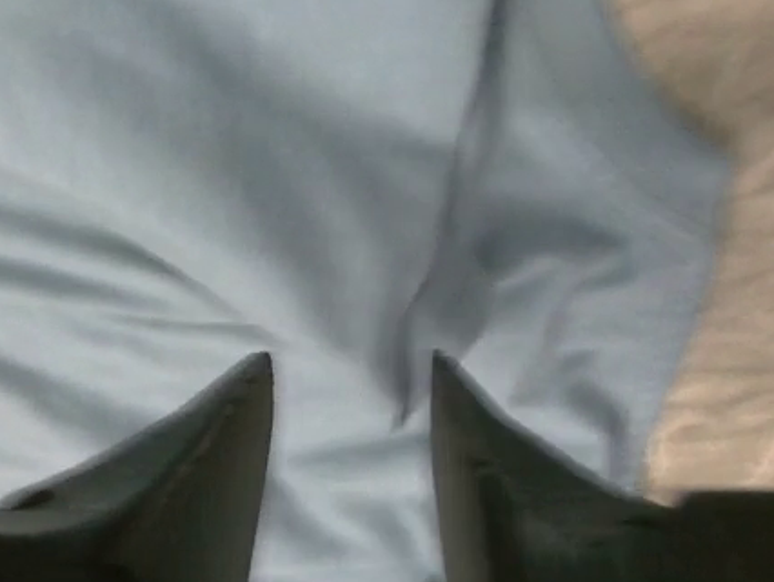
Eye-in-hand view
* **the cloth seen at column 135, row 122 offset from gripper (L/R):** 2.9 in left.
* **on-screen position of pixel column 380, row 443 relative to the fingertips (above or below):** Below.
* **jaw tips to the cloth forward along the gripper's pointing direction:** 4.3 in.
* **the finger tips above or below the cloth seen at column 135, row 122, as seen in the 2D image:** Below.
